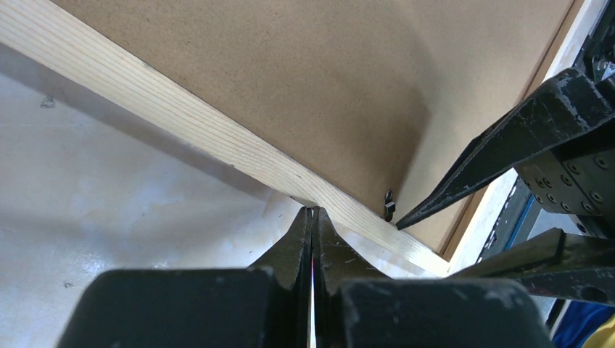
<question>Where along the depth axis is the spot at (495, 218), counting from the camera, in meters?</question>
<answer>0.357m</answer>
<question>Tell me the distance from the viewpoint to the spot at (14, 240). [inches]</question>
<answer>3.9in</answer>
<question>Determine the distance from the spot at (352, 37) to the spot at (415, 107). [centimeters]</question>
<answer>6.5cm</answer>
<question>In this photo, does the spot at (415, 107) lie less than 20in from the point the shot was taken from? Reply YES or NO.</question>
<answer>YES</answer>
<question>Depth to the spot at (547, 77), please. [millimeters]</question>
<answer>285mm</answer>
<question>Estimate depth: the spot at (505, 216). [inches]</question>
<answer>14.7in</answer>
